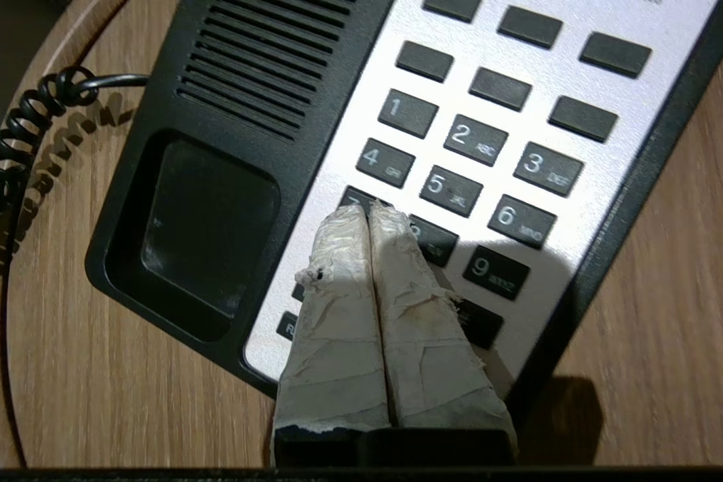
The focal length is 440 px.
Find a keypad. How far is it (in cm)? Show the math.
Pixel: (476, 157)
Endpoints: (450, 130), (500, 150)
Apparent span = sqrt((500 - 450)**2 + (150 - 130)**2) = 54 px
True span ~ 1.5 cm
Distance from the camera = focal length * true span / apparent span = 440 * 1.5 / 54 = 12.2 cm
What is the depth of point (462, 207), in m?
0.121
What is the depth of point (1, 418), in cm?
19.4
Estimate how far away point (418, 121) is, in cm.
12.3
